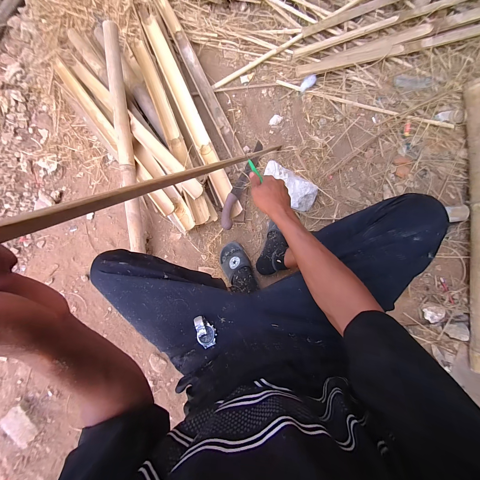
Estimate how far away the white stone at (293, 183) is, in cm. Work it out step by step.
Endpoints: (264, 172), (314, 202)
Physical size: about 20.9 cm
Size in pixels = sqrt((314 - 264)^2 + (202 - 172)^2) = 58 px
Focal length: about 210 px
Distance from the camera = focal length * physical size / size in pixels = 210 * 20.9 / 58 = 75.7 cm
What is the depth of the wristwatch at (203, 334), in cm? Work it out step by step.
Endpoints: (201, 315), (207, 348)
Physical size: about 6.8 cm
Size in pixels = sqrt((207 - 201)^2 + (348 - 315)^2) = 34 px
Distance from the camera = focal length * physical size / size in pixels = 210 * 6.8 / 34 = 42.0 cm
